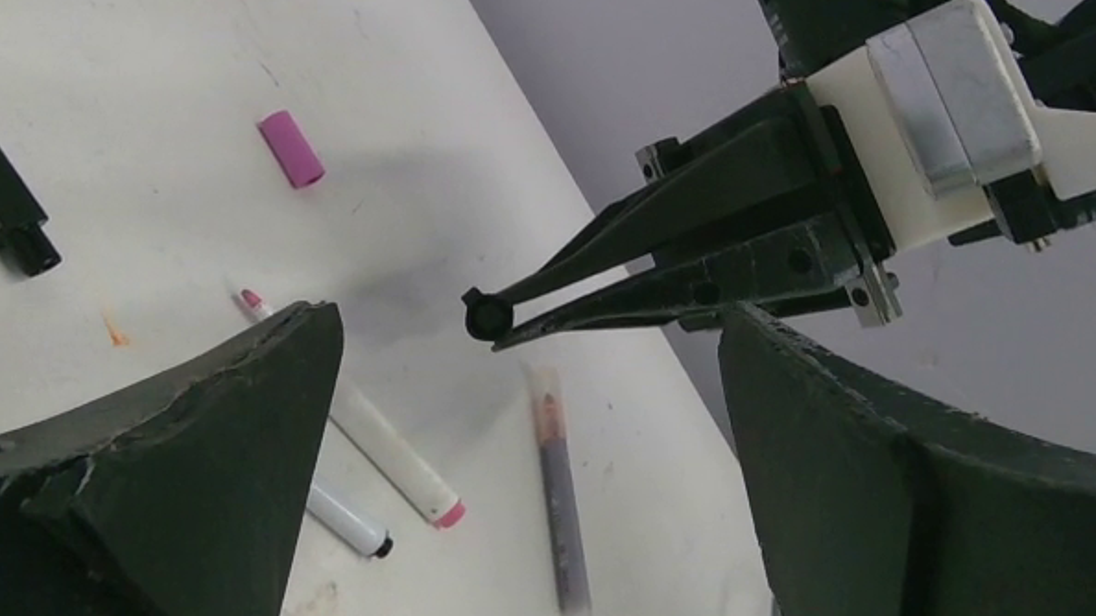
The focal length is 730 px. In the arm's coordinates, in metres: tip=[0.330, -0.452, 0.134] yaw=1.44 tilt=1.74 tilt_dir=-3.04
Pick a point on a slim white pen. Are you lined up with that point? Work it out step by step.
Slim white pen: pixel (358, 417)
Where the gripper would land if lowered straight down: (191, 509)
Gap right in the picture ≈ 0.037 m
Gap up in the picture ≈ 0.052 m
Picture right, in the arm's axes = (cos(yaw), sin(yaw)) = (cos(1.44), sin(1.44)) = (0.130, 0.991)
Picture up, in the arm's axes = (-sin(yaw), cos(yaw)) = (-0.991, 0.130)
Move = gap right × picture right + gap up × picture up = 0.037 × (0.130, 0.991) + 0.052 × (-0.991, 0.130) = (-0.047, 0.043) m
Target = tip + move = (0.330, -0.452) + (-0.047, 0.043) = (0.283, -0.409) m
Length of the move = √((-0.047)² + 0.043²) = 0.064 m
Lined up (within 0.02 m)? 0.064 ≥ 0.02, so no
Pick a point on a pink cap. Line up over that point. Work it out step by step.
Pink cap: pixel (292, 150)
Where the gripper would land if lowered straight down: (191, 509)
Gap right in the picture ≈ -0.029 m (measured in the arm's xy plane; from this camera angle, the point appears right of the landing spot)
Gap up in the picture ≈ 0.138 m
Picture right, in the arm's axes = (cos(yaw), sin(yaw)) = (cos(1.44), sin(1.44)) = (0.130, 0.991)
Picture up, in the arm's axes = (-sin(yaw), cos(yaw)) = (-0.991, 0.130)
Move = gap right × picture right + gap up × picture up = -0.029 × (0.130, 0.991) + 0.138 × (-0.991, 0.130) = (-0.141, -0.011) m
Target = tip + move = (0.330, -0.452) + (-0.141, -0.011) = (0.189, -0.463) m
Length of the move = √((-0.141)² + (-0.011)²) = 0.141 m
Lined up before the move (within 0.02 m)? 0.141 ≥ 0.02, so no
